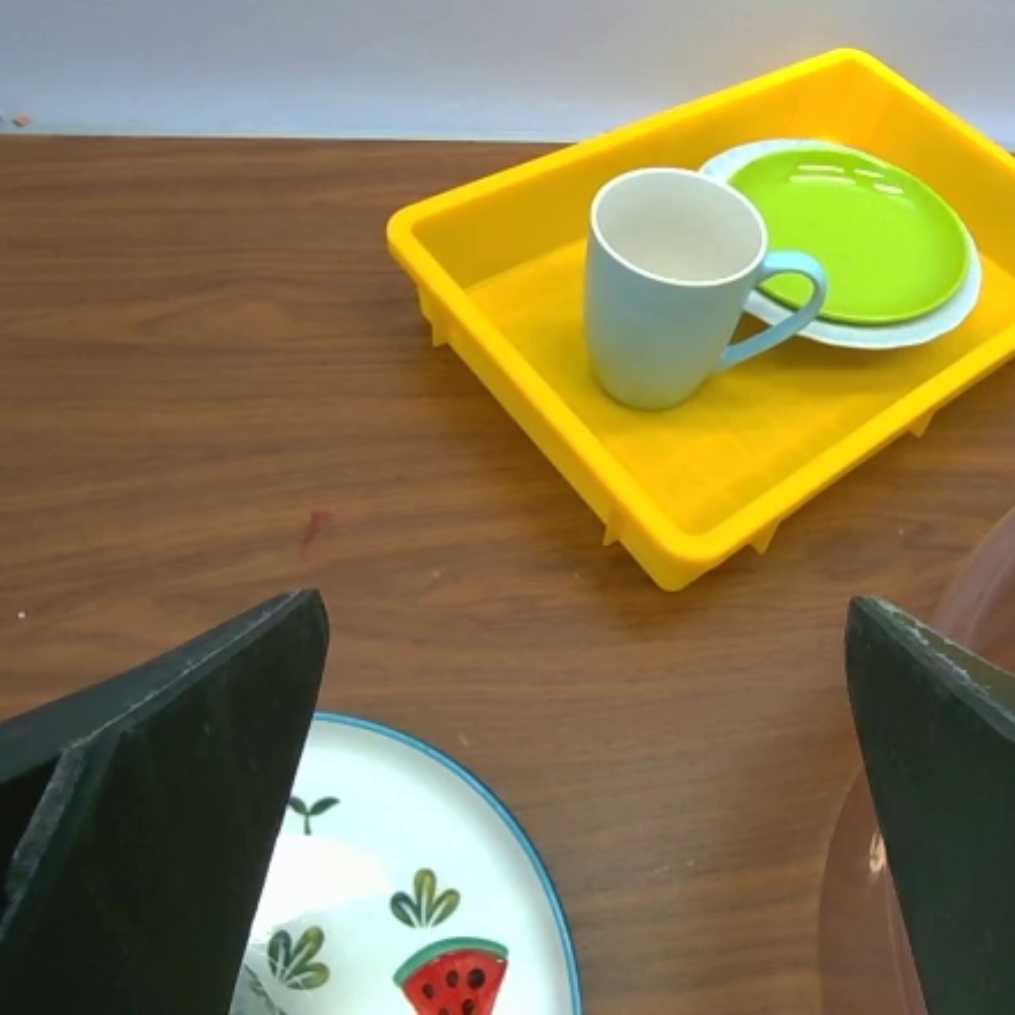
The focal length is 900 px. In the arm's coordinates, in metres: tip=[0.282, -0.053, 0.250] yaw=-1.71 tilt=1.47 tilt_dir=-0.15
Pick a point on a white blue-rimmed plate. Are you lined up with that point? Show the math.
White blue-rimmed plate: at (410, 901)
Spot straight below the gripper: (536, 871)
Gap right in the picture: about -0.040 m
Gap up in the picture: about -0.009 m
Picture right, in the arm's axes = (cos(yaw), sin(yaw)) = (cos(-1.71), sin(-1.71)) = (-0.139, -0.990)
Picture up, in the arm's axes = (-sin(yaw), cos(yaw)) = (0.990, -0.139)
Move = gap right * picture right + gap up * picture up = -0.040 * (-0.139, -0.990) + (-0.009) * (0.990, -0.139) = (-0.003, 0.041) m
Target = tip + move = (0.282, -0.053) + (-0.003, 0.041) = (0.279, -0.012) m
Length of the move = sqrt((-0.003)^2 + 0.041^2) = 0.041 m
Lined up (within 0.02 m)? 0.041 >= 0.02, so no
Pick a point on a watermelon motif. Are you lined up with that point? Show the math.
Watermelon motif: at (456, 974)
Spot straight below the gripper: (536, 871)
Gap right in the picture: about -0.023 m
Gap up in the picture: about -0.029 m
Picture right, in the arm's axes = (cos(yaw), sin(yaw)) = (cos(-1.71), sin(-1.71)) = (-0.139, -0.990)
Picture up, in the arm's axes = (-sin(yaw), cos(yaw)) = (0.990, -0.139)
Move = gap right * picture right + gap up * picture up = -0.023 * (-0.139, -0.990) + (-0.029) * (0.990, -0.139) = (-0.026, 0.027) m
Target = tip + move = (0.282, -0.053) + (-0.026, 0.027) = (0.256, -0.026) m
Length of the move = sqrt((-0.026)^2 + 0.027^2) = 0.037 m
Lined up (within 0.02 m)? 0.037 >= 0.02, so no
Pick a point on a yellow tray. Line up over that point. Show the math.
Yellow tray: at (691, 484)
Spot straight below the gripper: (536, 871)
Gap right in the picture: about 0.070 m
Gap up in the picture: about 0.198 m
Picture right, in the arm's axes = (cos(yaw), sin(yaw)) = (cos(-1.71), sin(-1.71)) = (-0.139, -0.990)
Picture up, in the arm's axes = (-sin(yaw), cos(yaw)) = (0.990, -0.139)
Move = gap right * picture right + gap up * picture up = 0.070 * (-0.139, -0.990) + 0.198 * (0.990, -0.139) = (0.186, -0.097) m
Target = tip + move = (0.282, -0.053) + (0.186, -0.097) = (0.468, -0.150) m
Length of the move = sqrt(0.186^2 + (-0.097)^2) = 0.210 m
Lined up to begin with (within 0.02 m)? 0.210 >= 0.02, so no
